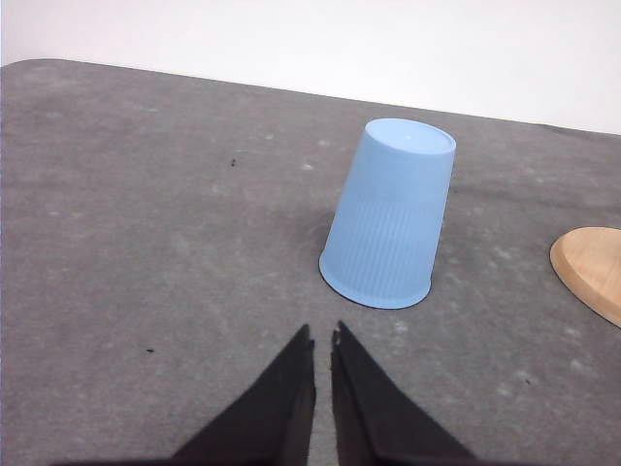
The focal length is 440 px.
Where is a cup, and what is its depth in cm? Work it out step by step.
Pixel: (375, 261)
Endpoints: (368, 306), (403, 120)
Size in the image = √((403 - 368)² + (306 - 120)²) = 189 px
Real size ≈ 12.7 cm
Distance = focal length × real size / size in the image = 440 × 12.7 / 189 = 29.6 cm
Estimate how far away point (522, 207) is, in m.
0.465
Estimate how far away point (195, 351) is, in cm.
25.0
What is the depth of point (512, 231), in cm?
41.9
